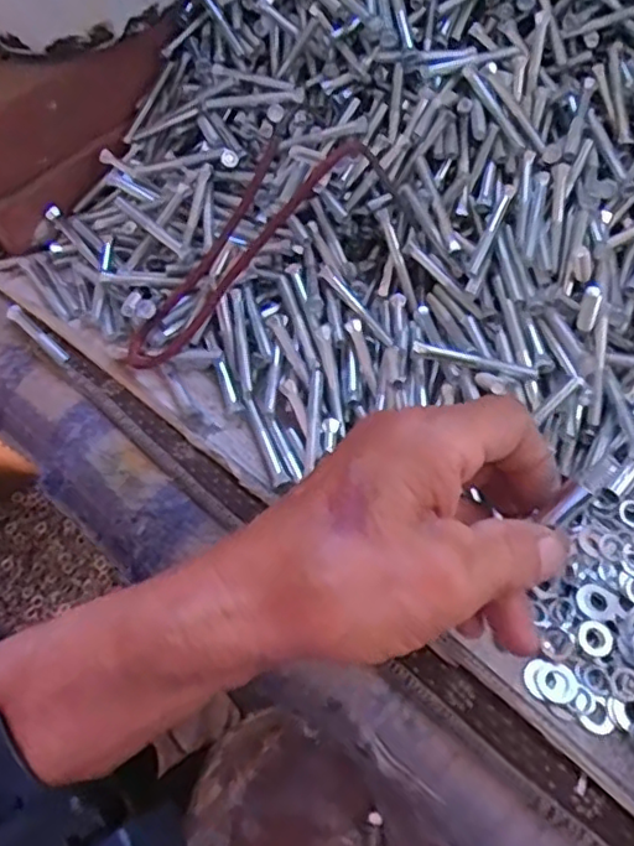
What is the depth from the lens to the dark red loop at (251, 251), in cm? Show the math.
Edges: (347, 138), (132, 368)
Real span across the view: about 16.6 cm
Span in the image = sqrt((347 - 132)^2 + (368 - 138)^2) = 315 px
Focal length: about 710 px
Distance from the camera = focal length * real span / span in the image = 710 * 16.6 / 315 = 37.4 cm
